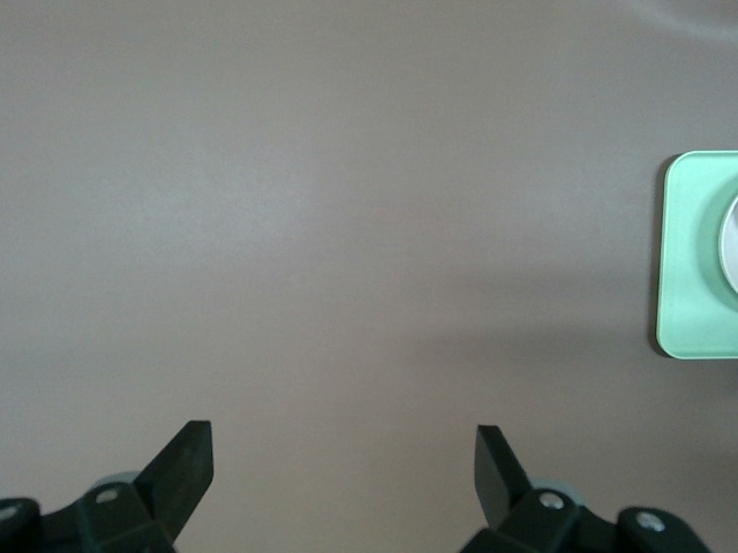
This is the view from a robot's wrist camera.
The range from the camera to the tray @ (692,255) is 57.1 centimetres.
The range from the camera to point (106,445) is 59.4 centimetres.
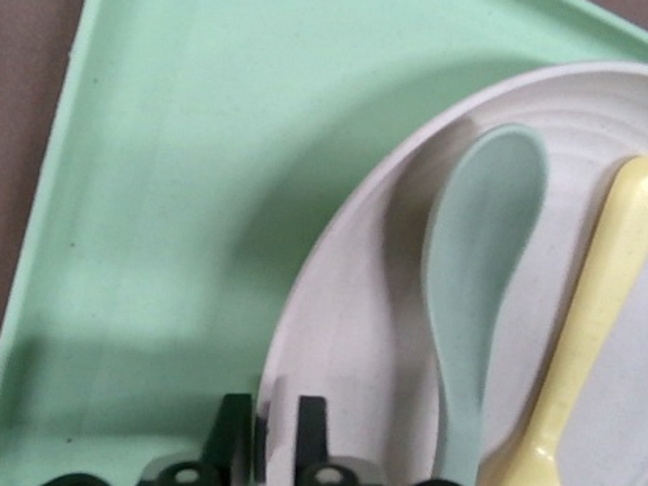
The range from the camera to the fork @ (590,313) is 19.7 centimetres.
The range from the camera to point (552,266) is 19.5 centimetres.
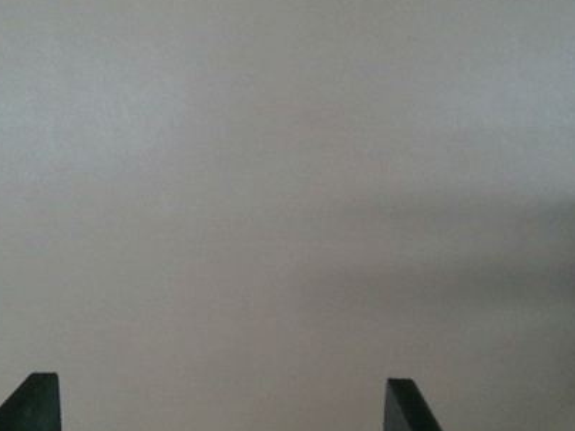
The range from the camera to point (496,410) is 61.9 centimetres.
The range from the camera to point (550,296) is 61.0 centimetres.
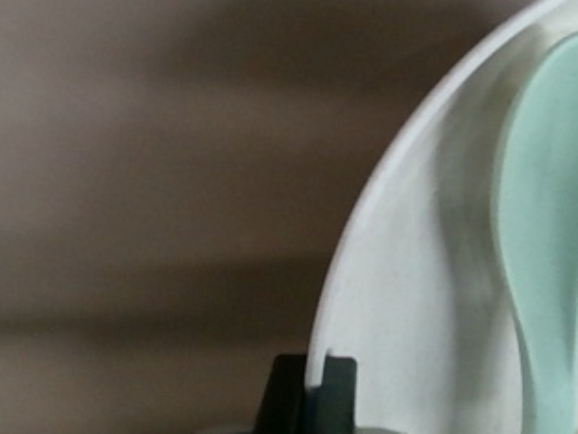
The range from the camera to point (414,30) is 22.0 centimetres.
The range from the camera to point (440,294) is 18.0 centimetres.
